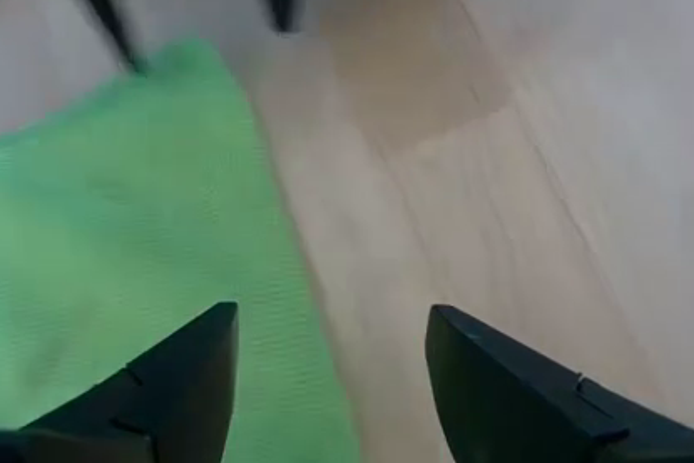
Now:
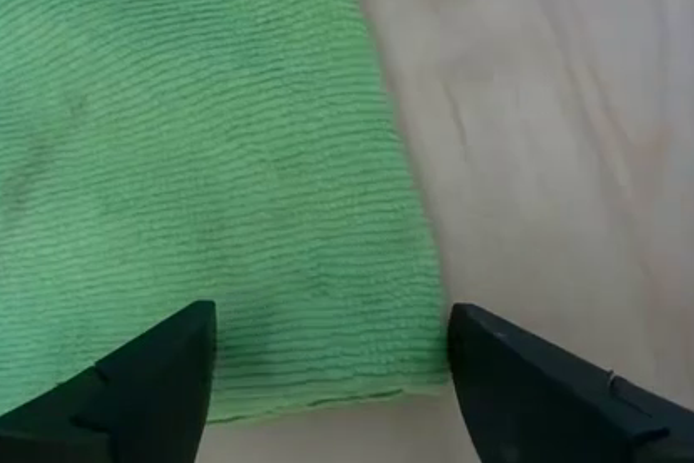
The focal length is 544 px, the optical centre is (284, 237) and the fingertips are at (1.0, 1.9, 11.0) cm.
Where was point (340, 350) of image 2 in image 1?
out of view
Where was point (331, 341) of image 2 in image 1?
out of view
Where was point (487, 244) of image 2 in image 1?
[385, 421]
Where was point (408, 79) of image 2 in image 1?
[329, 291]
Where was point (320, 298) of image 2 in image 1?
[271, 462]
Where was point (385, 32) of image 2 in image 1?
[311, 257]
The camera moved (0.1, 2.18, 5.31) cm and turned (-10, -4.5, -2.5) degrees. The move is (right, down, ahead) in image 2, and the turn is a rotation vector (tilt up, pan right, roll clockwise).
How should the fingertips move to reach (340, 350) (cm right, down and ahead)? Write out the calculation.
Same point in image 1: out of view, so can't triangulate
Depth by eye ~ 11.4 cm
Right of the camera = (x - centre x) * depth / focal length = (340 - 284) * 11.4 / 544 = 1.2 cm
Down from the camera = (y - centre y) * depth / focal length = (350 - 237) * 11.4 / 544 = 2.4 cm
Offset = (right, down, depth) - fingertips = (1.2, 2.4, 11.4) - (1.0, 1.9, 11.0) = (0.2, 0.5, 0.4) cm
Between the fingers? yes
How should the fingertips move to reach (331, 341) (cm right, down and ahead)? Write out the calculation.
Same point in image 1: out of view, so can't triangulate
Depth by eye ~ 11.5 cm
Right of the camera = (x - centre x) * depth / focal length = (331 - 284) * 11.5 / 544 = 1.0 cm
Down from the camera = (y - centre y) * depth / focal length = (341 - 237) * 11.5 / 544 = 2.2 cm
Offset = (right, down, depth) - fingertips = (1.0, 2.2, 11.5) - (1.0, 1.9, 11.0) = (0.0, 0.3, 0.5) cm
Between the fingers? yes
